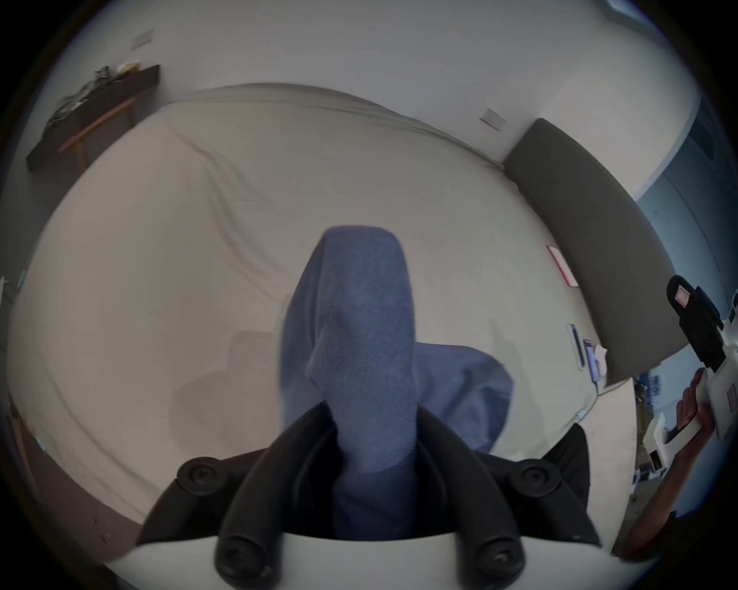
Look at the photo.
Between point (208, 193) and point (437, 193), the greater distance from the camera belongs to point (437, 193).
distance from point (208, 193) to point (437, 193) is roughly 0.523 m
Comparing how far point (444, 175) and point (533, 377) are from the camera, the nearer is point (533, 377).
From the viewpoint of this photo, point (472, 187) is 0.659 m away.
